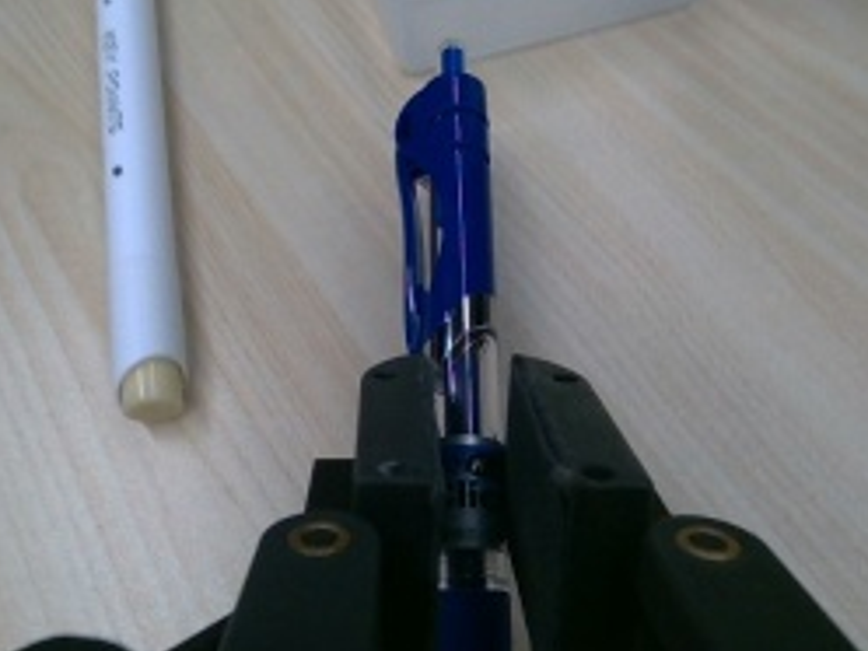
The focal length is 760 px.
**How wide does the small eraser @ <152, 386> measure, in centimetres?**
1.1 cm

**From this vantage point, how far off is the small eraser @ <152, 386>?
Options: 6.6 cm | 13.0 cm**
13.0 cm

